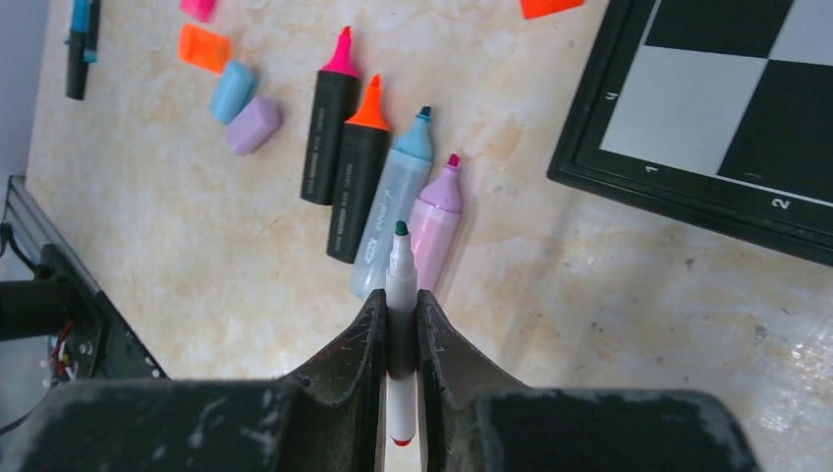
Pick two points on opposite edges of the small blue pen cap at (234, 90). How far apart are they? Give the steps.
Actual size ≈ 4.1 cm
Edges: (221, 122), (245, 67)
Size in the image = √((245 - 221)² + (122 - 67)²) = 60 px
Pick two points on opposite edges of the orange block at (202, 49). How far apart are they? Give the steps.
Actual size ≈ 2.5 cm
Edges: (197, 65), (209, 32)
Size in the image = √((209 - 197)² + (65 - 32)²) = 35 px
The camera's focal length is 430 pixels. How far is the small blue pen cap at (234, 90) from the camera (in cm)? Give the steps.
Depth = focal length × actual size / size in the image = 430 × 4.1 / 60 = 29.4 cm
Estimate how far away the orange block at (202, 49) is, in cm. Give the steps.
Depth = focal length × actual size / size in the image = 430 × 2.5 / 35 = 30.7 cm
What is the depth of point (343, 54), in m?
0.233
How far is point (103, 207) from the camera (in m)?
0.445
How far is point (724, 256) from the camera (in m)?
0.145
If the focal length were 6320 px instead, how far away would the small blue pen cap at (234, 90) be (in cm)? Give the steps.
Depth = focal length × actual size / size in the image = 6320 × 4.1 / 60 = 431.9 cm
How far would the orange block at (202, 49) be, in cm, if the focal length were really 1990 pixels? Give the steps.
Depth = focal length × actual size / size in the image = 1990 × 2.5 / 35 = 142.1 cm
